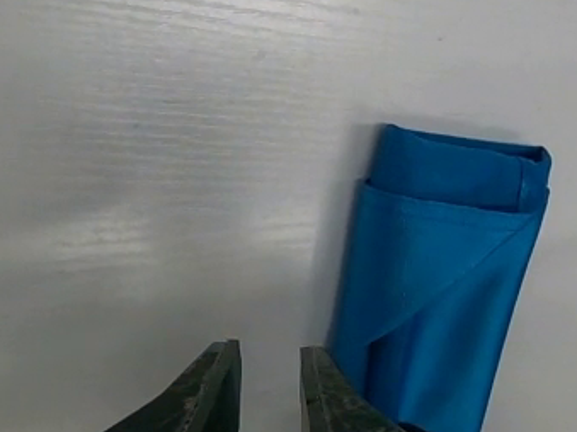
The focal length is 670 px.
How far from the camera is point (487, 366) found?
0.268 m

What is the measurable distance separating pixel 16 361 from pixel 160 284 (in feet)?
0.154

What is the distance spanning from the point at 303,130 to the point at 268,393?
95 mm

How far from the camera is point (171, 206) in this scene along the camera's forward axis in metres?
0.199

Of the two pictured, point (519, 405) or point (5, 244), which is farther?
point (519, 405)

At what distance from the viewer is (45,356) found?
192mm

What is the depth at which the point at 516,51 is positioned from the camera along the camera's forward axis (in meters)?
0.250

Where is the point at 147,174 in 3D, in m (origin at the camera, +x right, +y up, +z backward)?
(-0.040, 0.012, -0.193)

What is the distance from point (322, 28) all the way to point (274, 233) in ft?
0.215

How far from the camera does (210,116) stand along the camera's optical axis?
197mm

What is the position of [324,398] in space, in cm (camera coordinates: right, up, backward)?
(0.6, -2.9, -10.3)

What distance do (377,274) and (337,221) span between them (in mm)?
23

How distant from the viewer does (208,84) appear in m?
0.195

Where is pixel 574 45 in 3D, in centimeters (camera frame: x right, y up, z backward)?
(11.1, 6.6, -26.4)

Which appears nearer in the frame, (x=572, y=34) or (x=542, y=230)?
(x=572, y=34)

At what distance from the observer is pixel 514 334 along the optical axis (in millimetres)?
299

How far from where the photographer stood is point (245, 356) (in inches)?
8.97

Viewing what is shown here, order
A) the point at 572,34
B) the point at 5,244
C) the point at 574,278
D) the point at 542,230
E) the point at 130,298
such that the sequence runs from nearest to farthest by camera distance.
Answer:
the point at 5,244 < the point at 130,298 < the point at 572,34 < the point at 542,230 < the point at 574,278

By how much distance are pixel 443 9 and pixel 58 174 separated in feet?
0.444

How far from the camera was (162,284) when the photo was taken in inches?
8.05

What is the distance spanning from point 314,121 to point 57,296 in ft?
0.311

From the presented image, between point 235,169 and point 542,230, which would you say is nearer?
point 235,169

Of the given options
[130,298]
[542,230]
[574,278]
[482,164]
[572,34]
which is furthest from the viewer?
[574,278]
